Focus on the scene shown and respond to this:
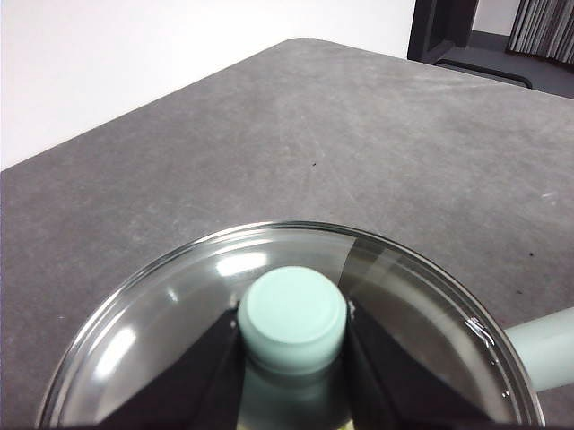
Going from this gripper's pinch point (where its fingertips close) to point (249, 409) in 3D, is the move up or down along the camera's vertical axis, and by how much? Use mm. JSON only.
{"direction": "down", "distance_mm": 23}

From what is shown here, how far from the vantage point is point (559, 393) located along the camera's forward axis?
0.919ft

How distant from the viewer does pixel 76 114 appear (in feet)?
1.724

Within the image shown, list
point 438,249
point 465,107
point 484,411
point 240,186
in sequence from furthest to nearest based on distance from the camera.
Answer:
point 465,107
point 240,186
point 438,249
point 484,411

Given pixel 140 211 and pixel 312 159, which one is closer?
pixel 140 211

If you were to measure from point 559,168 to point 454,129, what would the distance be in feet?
0.435

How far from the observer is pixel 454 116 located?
1.891 ft

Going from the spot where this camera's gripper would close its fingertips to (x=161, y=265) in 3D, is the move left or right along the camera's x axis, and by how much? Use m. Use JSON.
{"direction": "left", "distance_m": 0.057}

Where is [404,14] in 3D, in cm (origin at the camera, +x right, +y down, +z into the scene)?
(33.4, -60.5, 123.2)

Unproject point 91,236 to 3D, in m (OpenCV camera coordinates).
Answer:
(-0.194, 0.021, 0.394)

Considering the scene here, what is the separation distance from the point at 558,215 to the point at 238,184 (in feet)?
1.109

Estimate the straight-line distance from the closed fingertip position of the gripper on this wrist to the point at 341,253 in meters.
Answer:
0.066

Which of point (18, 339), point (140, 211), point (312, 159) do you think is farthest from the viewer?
point (312, 159)

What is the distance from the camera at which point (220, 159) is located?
496 mm

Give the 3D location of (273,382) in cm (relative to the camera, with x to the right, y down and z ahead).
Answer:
(-0.5, 4.4, 10.6)

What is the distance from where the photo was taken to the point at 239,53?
0.722 metres

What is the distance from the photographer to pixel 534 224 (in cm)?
40.9

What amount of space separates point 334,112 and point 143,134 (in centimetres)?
26.4

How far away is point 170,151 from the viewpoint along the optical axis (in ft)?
1.670

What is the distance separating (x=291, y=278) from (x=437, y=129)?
1.615ft

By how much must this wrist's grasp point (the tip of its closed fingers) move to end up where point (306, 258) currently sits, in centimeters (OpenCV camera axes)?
(0.5, -1.0, 6.1)

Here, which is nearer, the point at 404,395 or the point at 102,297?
the point at 404,395

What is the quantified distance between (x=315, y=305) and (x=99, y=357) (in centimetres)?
9.1

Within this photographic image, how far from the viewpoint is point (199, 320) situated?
0.169m

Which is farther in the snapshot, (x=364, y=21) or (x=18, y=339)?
(x=364, y=21)

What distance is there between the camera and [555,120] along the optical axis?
1.853ft

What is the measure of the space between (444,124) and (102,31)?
0.458 m
